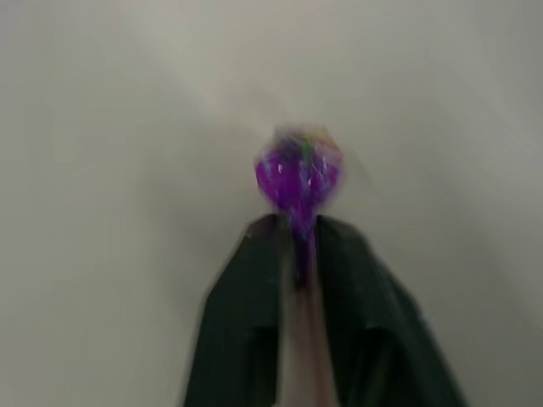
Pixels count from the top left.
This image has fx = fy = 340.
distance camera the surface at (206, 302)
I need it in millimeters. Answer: Close to 68 millimeters.
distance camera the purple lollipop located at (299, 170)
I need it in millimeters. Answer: Close to 92 millimeters.
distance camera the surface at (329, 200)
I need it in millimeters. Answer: Close to 105 millimeters.
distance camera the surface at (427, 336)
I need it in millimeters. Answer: Close to 62 millimeters.
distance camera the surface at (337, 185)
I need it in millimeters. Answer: Close to 96 millimeters.
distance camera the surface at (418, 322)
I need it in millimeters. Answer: Close to 63 millimeters.
